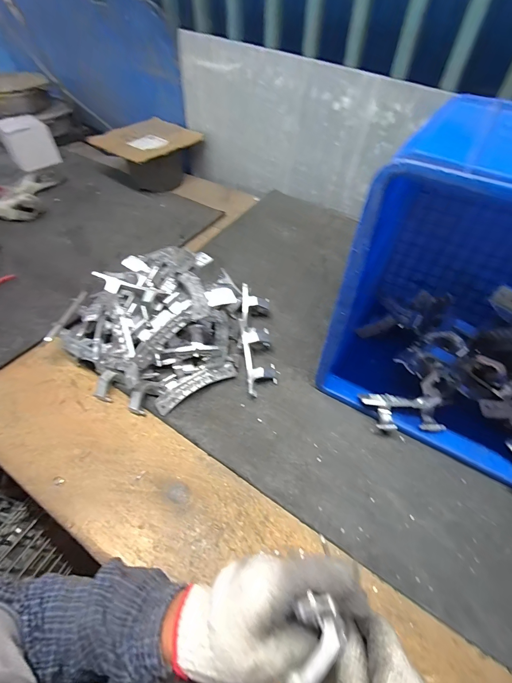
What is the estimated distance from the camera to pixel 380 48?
75.8 cm

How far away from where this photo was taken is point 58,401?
0.58 metres

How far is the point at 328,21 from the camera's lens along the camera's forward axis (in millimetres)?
789

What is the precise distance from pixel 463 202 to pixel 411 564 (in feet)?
1.81

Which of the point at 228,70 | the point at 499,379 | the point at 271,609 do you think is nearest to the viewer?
the point at 271,609

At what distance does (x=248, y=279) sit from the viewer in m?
0.81

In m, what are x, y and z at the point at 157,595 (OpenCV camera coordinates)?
(-0.097, 0.250, 0.314)

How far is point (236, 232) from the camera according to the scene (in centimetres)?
92.2

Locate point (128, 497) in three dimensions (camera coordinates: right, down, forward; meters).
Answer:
(-0.194, 0.237, 0.484)

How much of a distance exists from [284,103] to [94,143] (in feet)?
1.90

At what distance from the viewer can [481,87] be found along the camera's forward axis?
68.2 centimetres

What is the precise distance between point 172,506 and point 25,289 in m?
0.62

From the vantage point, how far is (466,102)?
16.59 inches

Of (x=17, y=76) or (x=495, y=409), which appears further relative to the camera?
(x=17, y=76)

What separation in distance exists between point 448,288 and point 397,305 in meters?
0.14

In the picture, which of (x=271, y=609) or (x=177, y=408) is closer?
(x=271, y=609)

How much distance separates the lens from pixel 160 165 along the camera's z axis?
1.10 meters

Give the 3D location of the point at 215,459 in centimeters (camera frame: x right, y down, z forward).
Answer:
(-6.6, 19.2, 52.0)

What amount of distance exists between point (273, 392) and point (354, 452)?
0.17m

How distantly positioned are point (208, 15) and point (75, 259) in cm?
75.6

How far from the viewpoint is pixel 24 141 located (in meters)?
1.06

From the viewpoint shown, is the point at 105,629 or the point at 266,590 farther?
the point at 105,629

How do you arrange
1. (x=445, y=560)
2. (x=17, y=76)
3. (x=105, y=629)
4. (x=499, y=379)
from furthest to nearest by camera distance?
(x=17, y=76)
(x=499, y=379)
(x=445, y=560)
(x=105, y=629)
